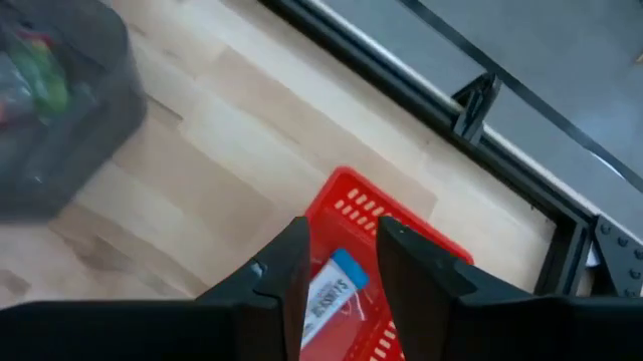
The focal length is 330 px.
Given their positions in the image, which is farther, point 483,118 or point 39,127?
point 483,118

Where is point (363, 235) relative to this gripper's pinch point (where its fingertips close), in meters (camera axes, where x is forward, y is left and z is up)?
(0.148, -0.024, -0.027)

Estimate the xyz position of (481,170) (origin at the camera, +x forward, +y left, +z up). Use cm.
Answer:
(29.8, -14.9, 0.6)

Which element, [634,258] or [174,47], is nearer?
[174,47]

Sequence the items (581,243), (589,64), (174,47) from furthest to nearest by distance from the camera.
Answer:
(589,64), (581,243), (174,47)

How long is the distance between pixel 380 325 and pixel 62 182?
0.230 metres

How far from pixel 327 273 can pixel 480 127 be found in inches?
6.94

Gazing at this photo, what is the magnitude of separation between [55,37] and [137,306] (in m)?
0.198

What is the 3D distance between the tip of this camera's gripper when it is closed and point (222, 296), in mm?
59

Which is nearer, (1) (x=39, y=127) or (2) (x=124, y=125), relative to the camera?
(1) (x=39, y=127)

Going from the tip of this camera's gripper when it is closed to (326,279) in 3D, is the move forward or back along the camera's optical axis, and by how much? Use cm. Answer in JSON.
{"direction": "forward", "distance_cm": 12.0}

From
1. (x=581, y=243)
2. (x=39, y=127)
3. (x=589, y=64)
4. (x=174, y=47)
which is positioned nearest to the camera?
(x=39, y=127)

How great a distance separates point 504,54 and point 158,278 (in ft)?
5.834

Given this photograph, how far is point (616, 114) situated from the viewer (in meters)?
1.611

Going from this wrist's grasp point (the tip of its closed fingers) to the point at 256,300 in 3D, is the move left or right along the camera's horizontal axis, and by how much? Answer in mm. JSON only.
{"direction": "left", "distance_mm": 21}

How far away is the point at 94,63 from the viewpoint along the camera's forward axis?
16.9cm

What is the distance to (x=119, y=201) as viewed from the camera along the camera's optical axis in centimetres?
22.6

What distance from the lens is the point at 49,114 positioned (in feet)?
0.528

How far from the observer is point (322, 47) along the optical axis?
0.292m

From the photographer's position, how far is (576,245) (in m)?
0.281

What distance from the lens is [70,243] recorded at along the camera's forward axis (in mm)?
214

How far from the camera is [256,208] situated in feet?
0.810

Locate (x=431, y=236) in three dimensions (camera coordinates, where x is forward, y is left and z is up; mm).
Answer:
(215, -74, -39)

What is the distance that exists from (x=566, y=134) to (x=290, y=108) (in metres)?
1.709

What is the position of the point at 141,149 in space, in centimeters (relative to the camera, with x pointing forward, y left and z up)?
(23.8, 13.0, 2.0)

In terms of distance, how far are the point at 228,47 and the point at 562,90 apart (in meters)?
1.831

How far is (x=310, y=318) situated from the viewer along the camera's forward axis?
220 mm
